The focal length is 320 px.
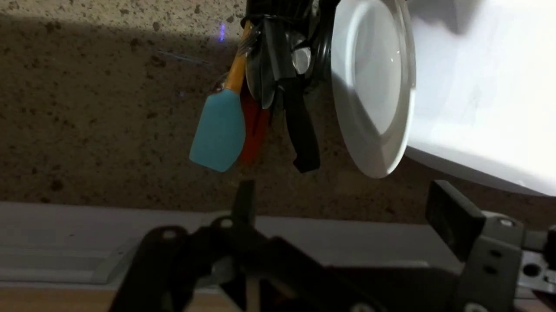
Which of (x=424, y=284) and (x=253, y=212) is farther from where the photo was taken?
(x=253, y=212)

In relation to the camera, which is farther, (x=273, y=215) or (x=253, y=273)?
(x=273, y=215)

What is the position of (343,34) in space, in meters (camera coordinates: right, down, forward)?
(0.079, -0.154, 0.399)

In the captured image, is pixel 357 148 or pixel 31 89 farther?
pixel 31 89

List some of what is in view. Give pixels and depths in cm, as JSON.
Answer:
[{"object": "black knife handle", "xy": [302, 125], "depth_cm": 35.7}, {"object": "plate", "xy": [376, 69], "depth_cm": 34.1}, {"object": "blue spatula", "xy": [219, 130], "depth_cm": 35.7}]

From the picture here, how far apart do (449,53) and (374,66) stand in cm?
8.2

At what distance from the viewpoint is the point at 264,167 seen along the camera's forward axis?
0.483m

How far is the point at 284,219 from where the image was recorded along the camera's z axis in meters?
0.487

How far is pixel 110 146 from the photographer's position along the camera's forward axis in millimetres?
463

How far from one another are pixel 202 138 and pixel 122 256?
16.9cm

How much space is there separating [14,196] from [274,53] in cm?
42.1

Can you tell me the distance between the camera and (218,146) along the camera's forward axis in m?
0.353

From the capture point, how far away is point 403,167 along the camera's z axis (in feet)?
1.655

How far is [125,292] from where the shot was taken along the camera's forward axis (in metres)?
0.083

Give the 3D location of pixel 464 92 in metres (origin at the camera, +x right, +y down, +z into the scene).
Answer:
(0.155, -0.054, 0.268)

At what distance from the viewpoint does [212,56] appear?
474mm

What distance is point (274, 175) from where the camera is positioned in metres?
0.485

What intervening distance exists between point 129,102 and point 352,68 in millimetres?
319
